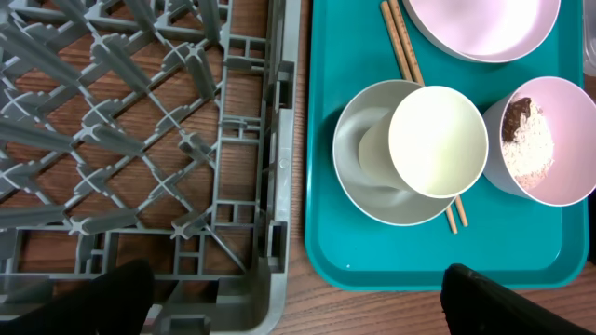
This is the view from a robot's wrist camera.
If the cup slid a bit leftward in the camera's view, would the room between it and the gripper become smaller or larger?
Smaller.

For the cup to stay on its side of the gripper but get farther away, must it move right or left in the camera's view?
Right.

